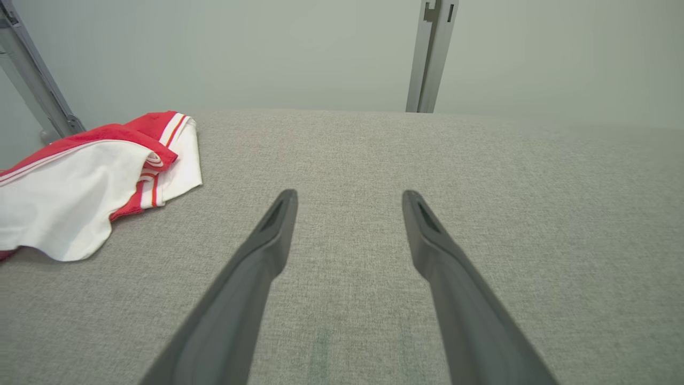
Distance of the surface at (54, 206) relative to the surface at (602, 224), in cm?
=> Somewhere around 44.6 cm.
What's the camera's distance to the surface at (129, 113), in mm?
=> 724 mm from the camera.
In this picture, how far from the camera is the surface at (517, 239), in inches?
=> Maybe 8.0 in.
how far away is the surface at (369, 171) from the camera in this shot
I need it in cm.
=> Estimated at 26.9 cm.
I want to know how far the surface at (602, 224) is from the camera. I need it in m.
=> Depth: 0.213 m.
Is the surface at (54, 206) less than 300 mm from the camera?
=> Yes
